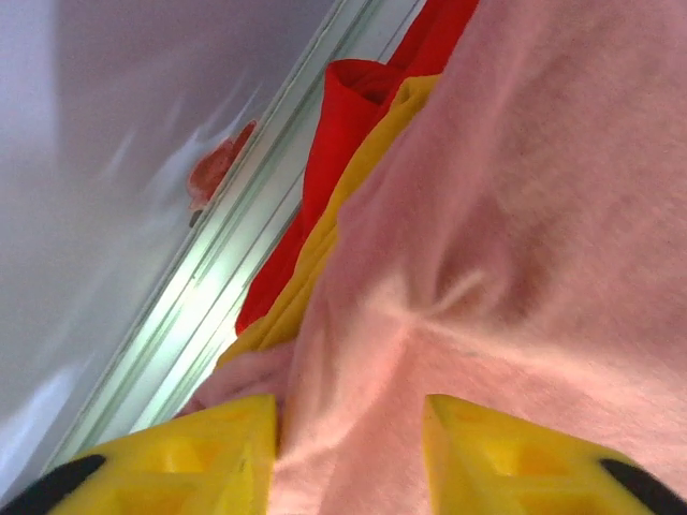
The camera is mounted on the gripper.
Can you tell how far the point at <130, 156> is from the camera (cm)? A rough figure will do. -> 16 cm
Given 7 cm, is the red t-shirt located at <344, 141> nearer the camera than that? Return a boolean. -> false
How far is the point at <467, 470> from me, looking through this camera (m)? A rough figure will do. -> 0.06 m
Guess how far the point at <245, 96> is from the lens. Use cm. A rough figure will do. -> 23 cm
